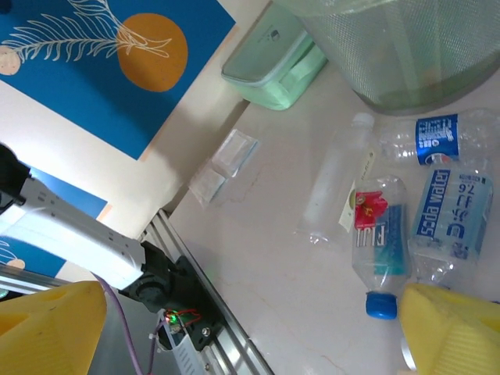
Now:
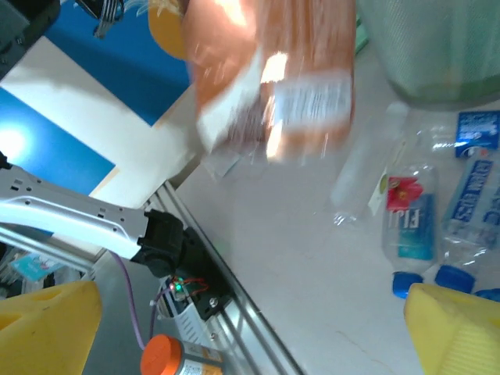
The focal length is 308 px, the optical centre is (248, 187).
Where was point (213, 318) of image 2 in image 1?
[207, 348]
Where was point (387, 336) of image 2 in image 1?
[368, 358]
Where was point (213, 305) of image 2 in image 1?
[206, 335]
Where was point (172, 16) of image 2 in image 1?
[141, 51]
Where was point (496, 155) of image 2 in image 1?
[455, 161]
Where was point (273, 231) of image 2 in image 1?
[257, 254]
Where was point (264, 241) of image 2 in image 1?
[250, 264]
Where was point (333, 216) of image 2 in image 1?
[308, 236]
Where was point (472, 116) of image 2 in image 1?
[428, 123]
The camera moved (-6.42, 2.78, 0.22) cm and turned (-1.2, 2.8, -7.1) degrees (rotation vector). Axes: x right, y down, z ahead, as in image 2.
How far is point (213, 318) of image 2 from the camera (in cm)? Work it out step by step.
In image 1: (207, 348)
Lens distortion: small
With the camera's turn undone = (207, 348) rotated by (1.2, -2.8, 7.1) degrees = (173, 334)
Shift in x = 173 - 213 = -40 px
Pixels from centre = 173 - 248 = -75 px
Depth = (focal length * move right - pixels from centre * move ahead) / shift = (308 * (-6.42) - (-75) * 0.22) / (-40) = (-1977.36 - (-16.5)) / (-40) = -1960.86 / (-40) = 49.0 cm
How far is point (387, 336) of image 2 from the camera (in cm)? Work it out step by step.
In image 1: (368, 358)
Lens distortion: small
With the camera's turn undone = (368, 358) rotated by (1.2, -2.8, 7.1) degrees = (329, 359)
Shift in x = 329 - 387 = -58 px
Pixels from centre = 329 - 248 = 81 px
Depth = (focal length * move right - pixels from centre * move ahead) / shift = (308 * (-6.42) - 81 * 0.22) / (-58) = (-1977.36 - 17.82) / (-58) = -1995.18 / (-58) = 34.4 cm
